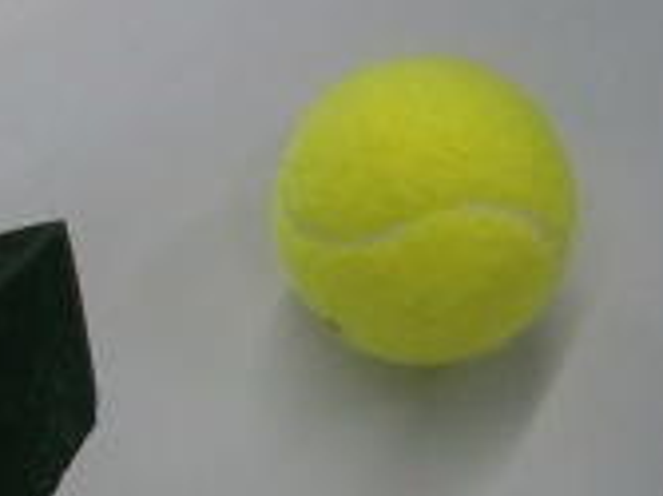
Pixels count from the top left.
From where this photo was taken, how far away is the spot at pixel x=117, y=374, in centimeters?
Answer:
20.4 cm
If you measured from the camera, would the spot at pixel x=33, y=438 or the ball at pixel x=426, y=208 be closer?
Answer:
the spot at pixel x=33, y=438
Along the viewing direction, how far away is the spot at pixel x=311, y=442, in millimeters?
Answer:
194 mm
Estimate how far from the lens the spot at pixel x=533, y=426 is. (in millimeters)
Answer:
198 mm
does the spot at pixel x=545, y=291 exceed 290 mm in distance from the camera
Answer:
no
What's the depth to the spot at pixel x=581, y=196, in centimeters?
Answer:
24.7 cm
